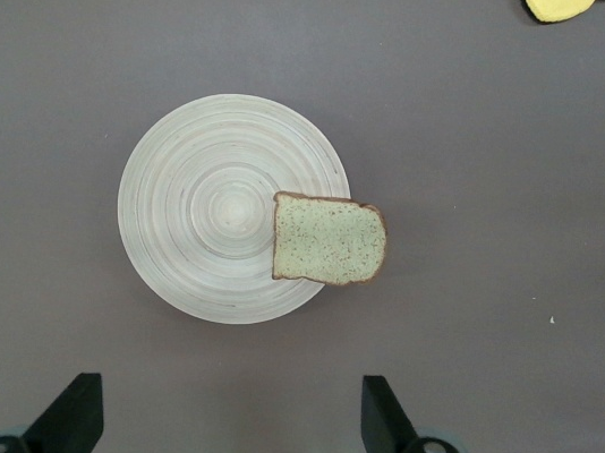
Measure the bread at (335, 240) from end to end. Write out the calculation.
Actual span ≈ 13.7 cm
Endpoints: (275, 235), (385, 245)
Apparent span = √((385 - 275)² + (245 - 235)²) = 110 px
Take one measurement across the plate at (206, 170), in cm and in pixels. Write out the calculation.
Actual span ≈ 29.5 cm
Endpoints: (197, 316), (262, 99)
Apparent span = √((262 - 197)² + (316 - 99)²) = 227 px
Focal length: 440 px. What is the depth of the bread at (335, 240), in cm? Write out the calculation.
Distance from the camera = focal length · actual span / apparent span = 440 · 13.7 / 110 = 54.8 cm
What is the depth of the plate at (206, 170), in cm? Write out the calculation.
Distance from the camera = focal length · actual span / apparent span = 440 · 29.5 / 227 = 57.2 cm
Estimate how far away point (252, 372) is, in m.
0.642
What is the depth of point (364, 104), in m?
0.565
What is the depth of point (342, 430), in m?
0.659
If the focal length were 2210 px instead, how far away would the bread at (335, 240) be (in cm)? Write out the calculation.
Distance from the camera = focal length · actual span / apparent span = 2210 · 13.7 / 110 = 275.2 cm
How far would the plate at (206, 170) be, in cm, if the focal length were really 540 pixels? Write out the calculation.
Distance from the camera = focal length · actual span / apparent span = 540 · 29.5 / 227 = 70.2 cm
